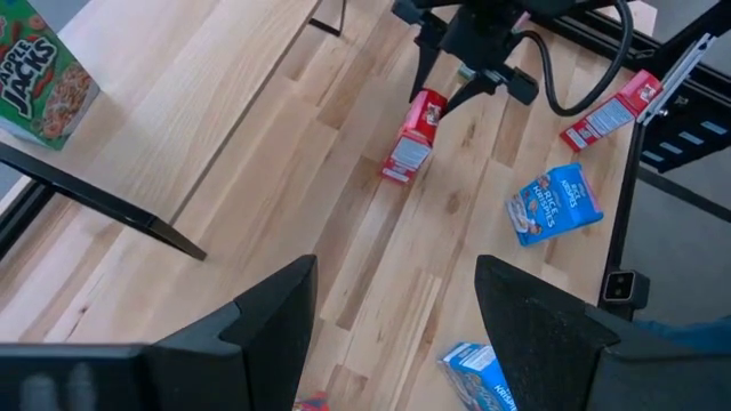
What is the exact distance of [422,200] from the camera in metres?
0.537

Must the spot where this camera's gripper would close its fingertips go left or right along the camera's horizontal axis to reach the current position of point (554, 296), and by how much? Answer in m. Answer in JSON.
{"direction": "right", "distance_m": 0.029}

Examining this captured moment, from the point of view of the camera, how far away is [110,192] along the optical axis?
1.070 ft

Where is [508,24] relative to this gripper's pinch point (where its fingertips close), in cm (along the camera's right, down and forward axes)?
(12.4, -19.5, 24.0)

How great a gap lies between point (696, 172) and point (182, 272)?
2.161m

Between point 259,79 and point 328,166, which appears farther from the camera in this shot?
point 328,166

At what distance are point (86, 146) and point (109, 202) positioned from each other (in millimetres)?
84

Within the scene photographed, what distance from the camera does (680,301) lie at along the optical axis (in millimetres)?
1479

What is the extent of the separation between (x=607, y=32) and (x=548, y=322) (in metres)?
0.822

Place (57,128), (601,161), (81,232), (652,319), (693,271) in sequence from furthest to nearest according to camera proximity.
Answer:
(693,271)
(652,319)
(601,161)
(81,232)
(57,128)

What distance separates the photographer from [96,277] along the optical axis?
0.437m

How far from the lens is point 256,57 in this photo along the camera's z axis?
39.1 centimetres

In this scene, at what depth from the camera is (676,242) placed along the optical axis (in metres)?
1.565

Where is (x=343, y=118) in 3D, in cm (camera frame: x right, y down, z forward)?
(-3.7, -13.6, 55.5)

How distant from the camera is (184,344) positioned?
0.189ft

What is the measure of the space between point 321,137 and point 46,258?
1.210ft

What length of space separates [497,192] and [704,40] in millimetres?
419

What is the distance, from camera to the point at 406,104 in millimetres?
580

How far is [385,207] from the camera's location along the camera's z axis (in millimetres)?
525

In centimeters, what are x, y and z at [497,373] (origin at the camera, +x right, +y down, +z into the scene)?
(12.7, 16.2, 36.1)

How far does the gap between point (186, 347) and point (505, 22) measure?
0.390 m

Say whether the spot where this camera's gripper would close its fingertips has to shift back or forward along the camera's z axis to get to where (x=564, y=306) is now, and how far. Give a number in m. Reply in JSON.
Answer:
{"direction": "back", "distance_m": 0.037}

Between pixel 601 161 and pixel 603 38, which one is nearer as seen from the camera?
pixel 601 161

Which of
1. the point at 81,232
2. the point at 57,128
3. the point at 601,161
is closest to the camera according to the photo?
the point at 57,128

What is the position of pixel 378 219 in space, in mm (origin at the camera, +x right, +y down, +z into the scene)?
(15, 16, 517)

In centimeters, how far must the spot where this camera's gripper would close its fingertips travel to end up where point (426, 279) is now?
40.8

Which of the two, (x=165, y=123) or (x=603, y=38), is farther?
(x=603, y=38)
